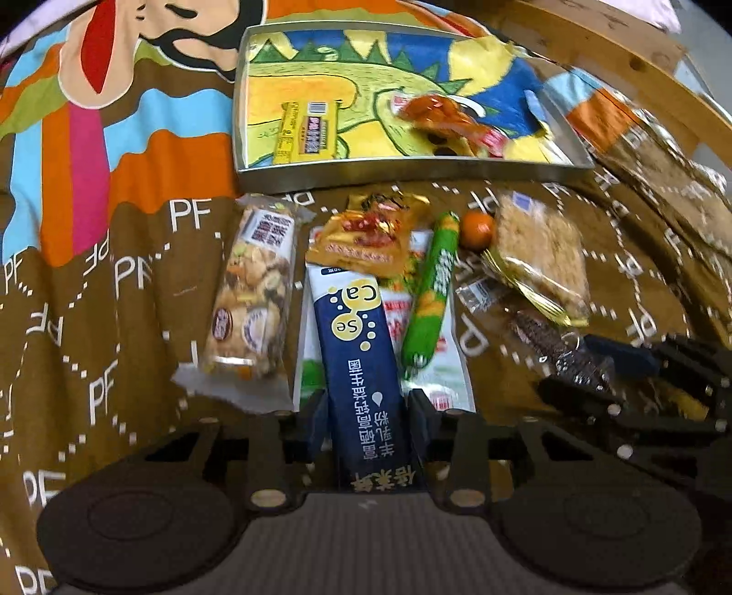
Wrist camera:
(1) how far is it the surface at 233,124 to the surface at 493,199
Solution: 22.9cm
(2) how far is it the surface at 502,57 to the surface at 539,190
Solution: 24.8cm
(3) how far is it the surface at 240,238 to the surface at 275,455
Solution: 14.9cm
(4) How big is the depth gap between the surface at 493,199 and the surface at 233,124?
Solution: 4.7cm
(5) the surface at 539,190 or the surface at 513,224 nearer to camera
Solution: the surface at 513,224
(6) At what distance from the camera does the surface at 275,455 appear?
Solution: 7.6cm
